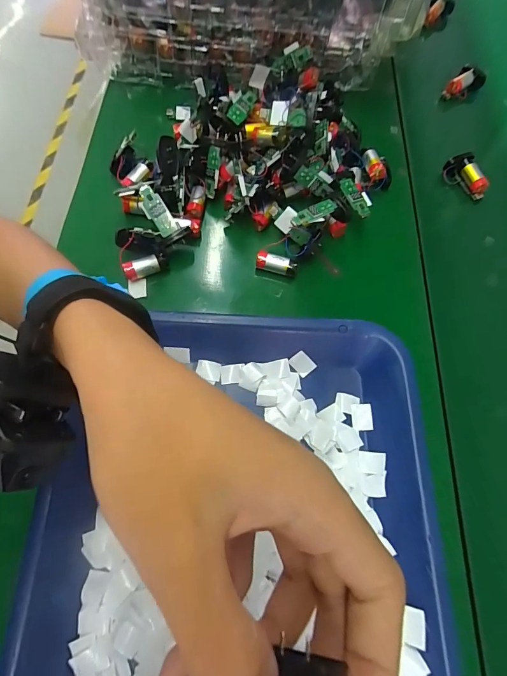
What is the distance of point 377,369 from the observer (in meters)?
0.282

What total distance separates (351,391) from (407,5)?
0.372 m

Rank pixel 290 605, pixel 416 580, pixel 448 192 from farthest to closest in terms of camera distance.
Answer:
pixel 448 192 > pixel 416 580 > pixel 290 605

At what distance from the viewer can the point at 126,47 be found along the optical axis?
0.395 m

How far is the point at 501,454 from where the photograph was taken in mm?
350

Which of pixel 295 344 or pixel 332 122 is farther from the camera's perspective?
pixel 332 122

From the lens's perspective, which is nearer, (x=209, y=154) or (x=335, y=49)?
(x=209, y=154)

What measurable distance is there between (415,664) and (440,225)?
368mm

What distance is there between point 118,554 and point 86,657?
0.177 ft

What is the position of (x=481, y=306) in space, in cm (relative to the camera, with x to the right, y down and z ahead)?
(22.2, -3.1, 35.4)

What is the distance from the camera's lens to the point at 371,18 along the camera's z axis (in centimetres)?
35.3

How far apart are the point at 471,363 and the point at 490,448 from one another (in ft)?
0.278

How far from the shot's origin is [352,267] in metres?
0.360

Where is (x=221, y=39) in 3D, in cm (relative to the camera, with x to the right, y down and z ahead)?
(-3.3, -31.5, 38.2)

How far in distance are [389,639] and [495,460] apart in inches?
12.14

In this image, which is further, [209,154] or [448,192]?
[448,192]

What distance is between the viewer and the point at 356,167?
0.366 meters

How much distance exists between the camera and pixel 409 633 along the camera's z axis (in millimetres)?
218

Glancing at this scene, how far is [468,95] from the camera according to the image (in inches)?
18.07

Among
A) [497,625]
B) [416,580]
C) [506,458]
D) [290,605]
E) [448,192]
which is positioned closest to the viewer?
[290,605]

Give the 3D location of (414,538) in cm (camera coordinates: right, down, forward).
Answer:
(10.7, 13.3, 24.0)

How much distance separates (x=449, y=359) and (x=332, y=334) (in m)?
0.169

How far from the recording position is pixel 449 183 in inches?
15.64
